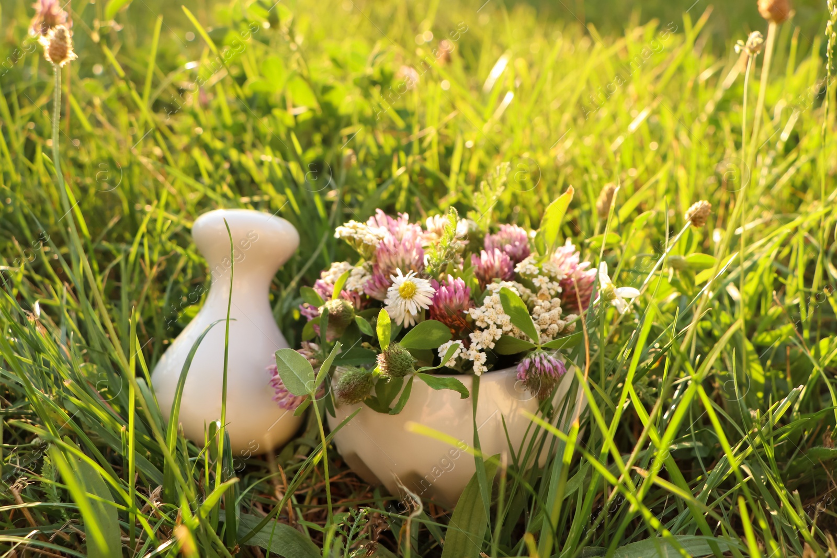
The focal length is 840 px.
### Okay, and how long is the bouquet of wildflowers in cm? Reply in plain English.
I'd say 13.8 cm.

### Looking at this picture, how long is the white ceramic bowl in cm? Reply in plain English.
It measures roughly 9.8 cm.

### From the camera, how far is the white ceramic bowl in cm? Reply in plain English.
The white ceramic bowl sits about 32.8 cm away.

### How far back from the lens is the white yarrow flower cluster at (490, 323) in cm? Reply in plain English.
Looks like 32.9 cm.

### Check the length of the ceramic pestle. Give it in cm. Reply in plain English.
Somewhere around 10.8 cm.

